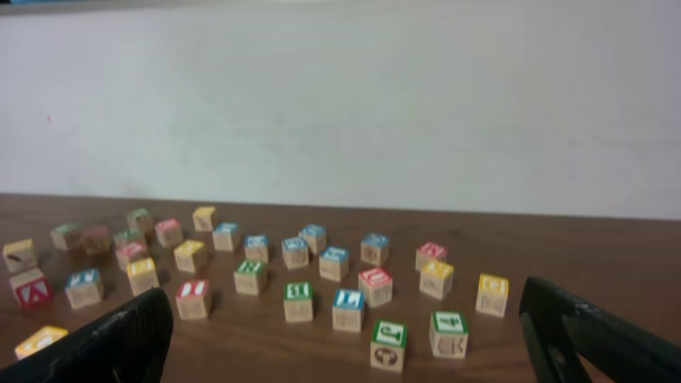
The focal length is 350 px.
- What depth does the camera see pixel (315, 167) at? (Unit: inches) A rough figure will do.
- The depth is 25 inches.
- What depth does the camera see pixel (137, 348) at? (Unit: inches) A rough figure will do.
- The depth is 3 inches.
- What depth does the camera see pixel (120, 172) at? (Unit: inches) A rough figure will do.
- The depth is 28 inches.
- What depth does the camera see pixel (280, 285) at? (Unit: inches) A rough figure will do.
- The depth is 17 inches.
